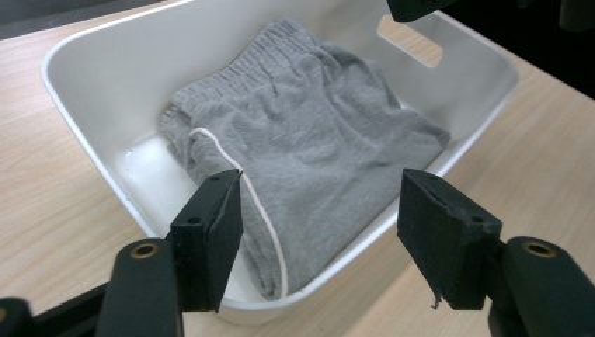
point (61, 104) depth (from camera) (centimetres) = 14.7
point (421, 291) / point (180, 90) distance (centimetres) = 23.7
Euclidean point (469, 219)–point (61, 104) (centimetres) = 17.8
